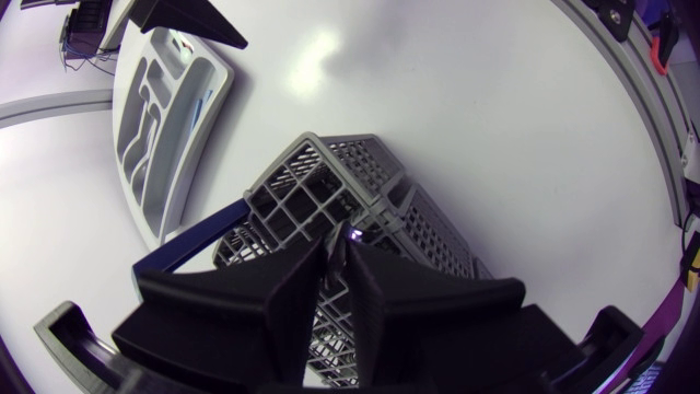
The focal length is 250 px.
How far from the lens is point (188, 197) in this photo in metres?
0.379

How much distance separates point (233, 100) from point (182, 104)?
0.098 m

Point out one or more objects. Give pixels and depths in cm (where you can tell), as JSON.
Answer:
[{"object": "grey cutlery basket", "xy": [329, 181]}, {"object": "grey drawer organizer", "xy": [165, 122], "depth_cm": 30.3}]

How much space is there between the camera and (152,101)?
12.24 inches

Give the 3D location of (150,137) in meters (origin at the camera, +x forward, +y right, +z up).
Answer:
(0.381, -0.374, 0.082)

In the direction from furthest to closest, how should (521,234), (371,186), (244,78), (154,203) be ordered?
(154,203), (244,78), (521,234), (371,186)

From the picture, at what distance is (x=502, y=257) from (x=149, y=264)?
0.280 meters

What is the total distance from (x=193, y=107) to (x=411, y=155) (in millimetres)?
323

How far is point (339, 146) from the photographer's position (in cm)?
14.8

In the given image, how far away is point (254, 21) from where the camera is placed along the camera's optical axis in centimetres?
25.8

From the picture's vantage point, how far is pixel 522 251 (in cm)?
19.1

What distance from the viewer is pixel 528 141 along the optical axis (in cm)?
17.4

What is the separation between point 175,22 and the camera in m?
0.113

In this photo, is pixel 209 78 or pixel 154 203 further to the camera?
pixel 154 203

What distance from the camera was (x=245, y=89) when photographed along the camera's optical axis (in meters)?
0.282

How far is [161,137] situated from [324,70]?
281mm

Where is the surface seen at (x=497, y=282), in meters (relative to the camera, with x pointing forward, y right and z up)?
(0.040, 0.032, -0.021)

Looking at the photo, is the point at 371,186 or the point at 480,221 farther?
the point at 480,221
